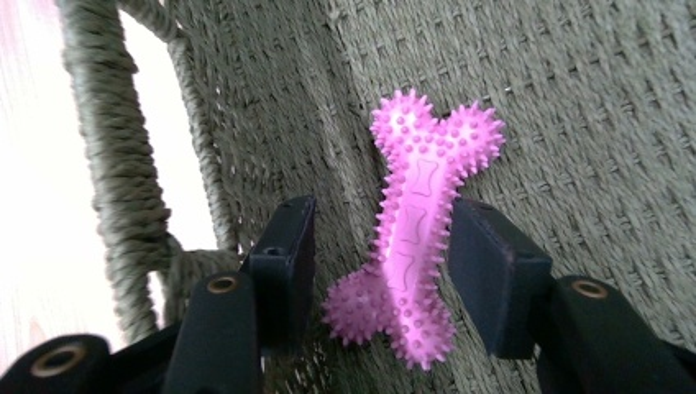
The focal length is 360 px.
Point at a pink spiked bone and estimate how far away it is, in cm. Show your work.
Pixel: (383, 299)
Endpoints: (386, 332), (438, 122)
Span in pixels = √((438 − 386)² + (332 − 122)²) = 216 px
Real span ≈ 8.8 cm
Distance = focal length × real span / span in pixels = 360 × 8.8 / 216 = 14.7 cm
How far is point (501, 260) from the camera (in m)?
0.072
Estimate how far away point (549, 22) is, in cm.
17.3
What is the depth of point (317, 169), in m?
0.188
